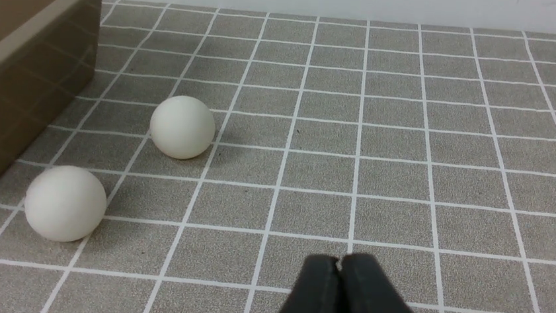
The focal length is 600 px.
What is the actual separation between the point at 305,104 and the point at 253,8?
0.560 feet

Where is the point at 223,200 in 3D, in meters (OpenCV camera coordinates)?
(-0.033, 0.027, 0.367)

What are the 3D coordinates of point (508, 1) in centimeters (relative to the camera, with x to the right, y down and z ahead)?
(21.2, -14.3, 53.9)

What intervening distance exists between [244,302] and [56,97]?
0.211m

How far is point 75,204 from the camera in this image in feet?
1.048

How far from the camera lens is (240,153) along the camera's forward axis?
0.405m

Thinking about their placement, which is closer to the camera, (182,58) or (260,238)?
(260,238)

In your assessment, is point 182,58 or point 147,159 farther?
point 182,58

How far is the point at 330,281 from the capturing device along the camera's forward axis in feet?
0.334

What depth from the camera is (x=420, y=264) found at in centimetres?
32.1

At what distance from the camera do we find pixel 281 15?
22.71 inches

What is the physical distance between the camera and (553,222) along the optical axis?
345 millimetres

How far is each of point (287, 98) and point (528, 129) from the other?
0.586 feet

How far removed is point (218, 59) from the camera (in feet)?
1.672

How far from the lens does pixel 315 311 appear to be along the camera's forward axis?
0.092 metres

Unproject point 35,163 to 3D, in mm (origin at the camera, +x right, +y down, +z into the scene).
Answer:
(-154, 4, 397)

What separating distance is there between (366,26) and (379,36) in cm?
2.2

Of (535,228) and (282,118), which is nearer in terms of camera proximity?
(535,228)

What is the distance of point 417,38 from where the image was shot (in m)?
0.535

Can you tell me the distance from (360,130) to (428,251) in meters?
0.121

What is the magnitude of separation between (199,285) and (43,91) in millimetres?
175
